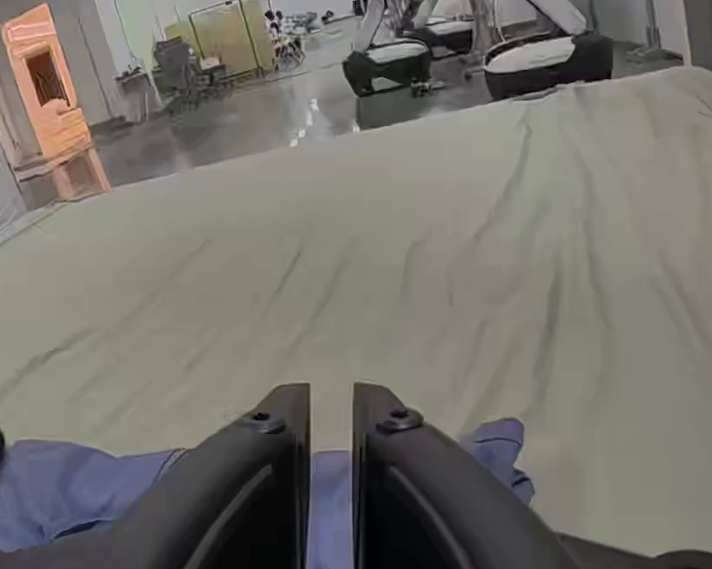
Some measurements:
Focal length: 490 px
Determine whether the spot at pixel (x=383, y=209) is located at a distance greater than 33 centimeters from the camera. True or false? true
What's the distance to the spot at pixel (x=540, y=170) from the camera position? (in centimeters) 68.6 centimeters
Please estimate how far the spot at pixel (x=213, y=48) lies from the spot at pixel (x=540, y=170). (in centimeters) 765.9 centimeters
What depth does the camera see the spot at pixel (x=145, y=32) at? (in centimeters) 671.5 centimeters
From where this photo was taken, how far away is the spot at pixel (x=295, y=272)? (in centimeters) 61.4 centimeters
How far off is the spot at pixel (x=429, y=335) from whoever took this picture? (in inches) 17.6 inches
